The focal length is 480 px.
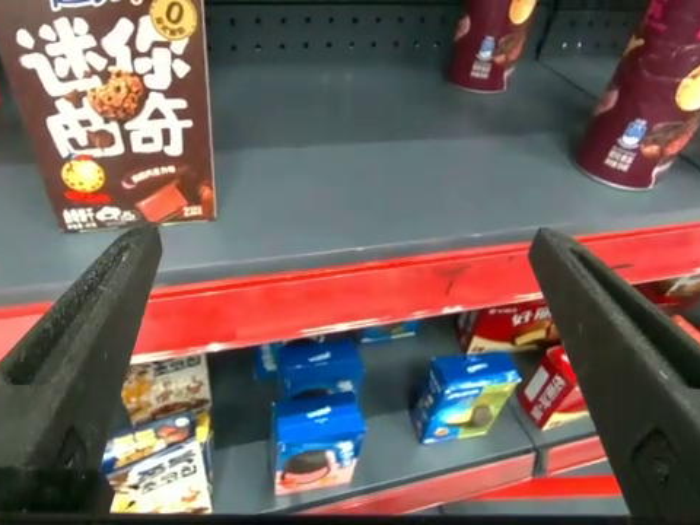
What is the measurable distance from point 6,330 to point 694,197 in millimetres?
472

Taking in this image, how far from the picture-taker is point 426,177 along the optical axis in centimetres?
36.7

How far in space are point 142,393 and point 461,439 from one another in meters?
0.408

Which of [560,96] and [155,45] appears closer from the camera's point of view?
[155,45]

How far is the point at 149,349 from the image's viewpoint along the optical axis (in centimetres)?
25.9

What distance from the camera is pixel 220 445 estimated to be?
1.911 feet

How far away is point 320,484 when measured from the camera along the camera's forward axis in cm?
56.7

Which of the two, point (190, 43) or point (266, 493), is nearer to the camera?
point (190, 43)

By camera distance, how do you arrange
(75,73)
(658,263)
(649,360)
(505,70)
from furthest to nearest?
(505,70) → (658,263) → (75,73) → (649,360)

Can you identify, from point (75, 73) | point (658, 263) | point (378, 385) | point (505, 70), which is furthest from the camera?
point (378, 385)

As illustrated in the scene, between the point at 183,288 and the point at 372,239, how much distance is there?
11.7 centimetres

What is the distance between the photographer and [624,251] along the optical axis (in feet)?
1.176

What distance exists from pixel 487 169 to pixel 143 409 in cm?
44.1

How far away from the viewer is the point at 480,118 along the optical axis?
45.3cm

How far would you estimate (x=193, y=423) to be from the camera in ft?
1.497

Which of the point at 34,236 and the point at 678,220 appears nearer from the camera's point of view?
the point at 34,236

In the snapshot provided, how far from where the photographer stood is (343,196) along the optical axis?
0.335 m

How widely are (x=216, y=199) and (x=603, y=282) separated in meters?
0.254

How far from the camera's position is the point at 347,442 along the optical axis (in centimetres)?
51.4

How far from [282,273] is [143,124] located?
4.26 inches

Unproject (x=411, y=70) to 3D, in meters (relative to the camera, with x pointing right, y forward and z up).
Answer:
(0.063, 0.517, 0.199)

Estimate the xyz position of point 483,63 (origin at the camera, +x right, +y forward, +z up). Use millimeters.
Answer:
(124, 473, 187)

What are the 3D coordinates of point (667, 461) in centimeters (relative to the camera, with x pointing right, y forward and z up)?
(5.0, 8.2, -3.2)
